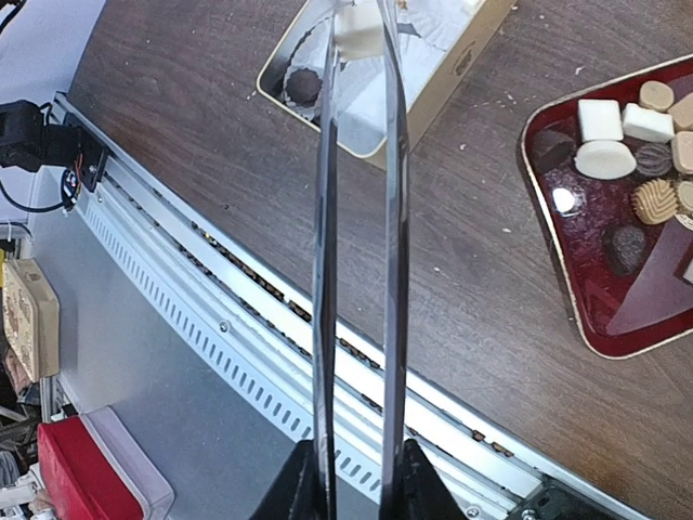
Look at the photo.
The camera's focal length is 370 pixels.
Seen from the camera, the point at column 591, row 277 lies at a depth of 20 cm.
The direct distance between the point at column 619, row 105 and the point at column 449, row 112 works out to 12 cm.
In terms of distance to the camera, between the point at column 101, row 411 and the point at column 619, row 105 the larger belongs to the point at column 101, row 411.
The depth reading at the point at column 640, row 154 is 17 cm.
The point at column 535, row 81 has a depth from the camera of 21 cm.
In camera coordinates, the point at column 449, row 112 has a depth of 24 cm.
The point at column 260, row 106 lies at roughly 30 cm from the camera.
